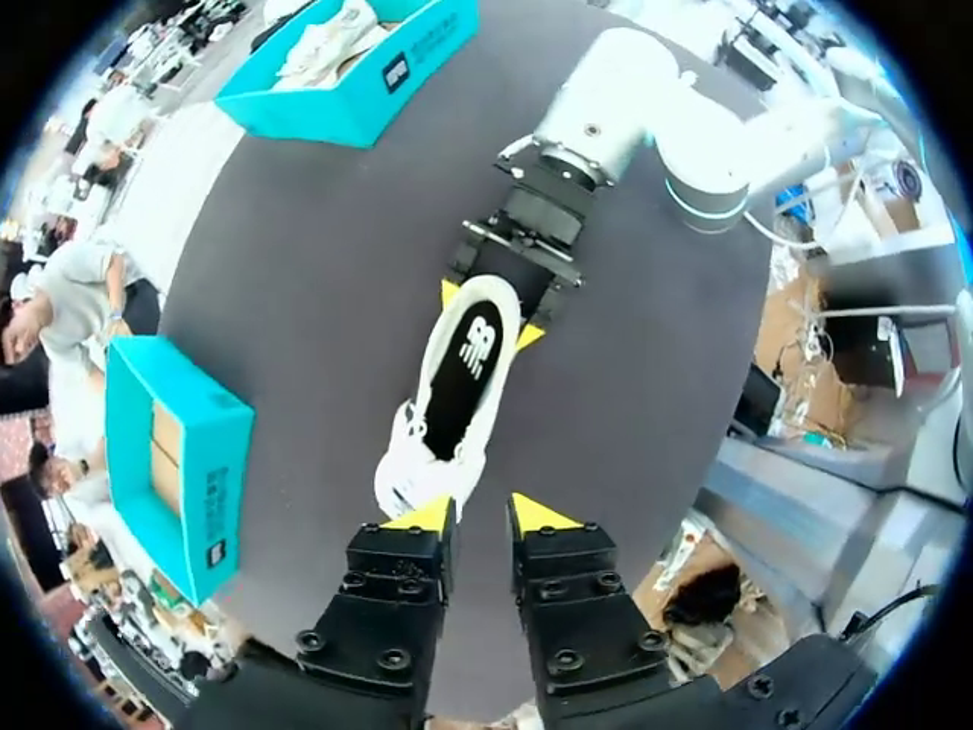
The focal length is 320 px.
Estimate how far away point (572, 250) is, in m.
0.365
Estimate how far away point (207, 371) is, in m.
0.379
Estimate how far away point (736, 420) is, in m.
0.788
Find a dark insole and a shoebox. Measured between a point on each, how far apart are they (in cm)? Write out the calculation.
Dark insole: at (467, 365), depth ≈ 32.8 cm
Shoebox: at (350, 113), depth ≈ 27.5 cm
Difference across the image ≈ 34.7 cm
Depth difference = 32.8 - 27.5 = 5.3 cm
Total distance = √(difference across the image² + depth difference²) = √(34.7² + 5.3²) = 35.1 cm
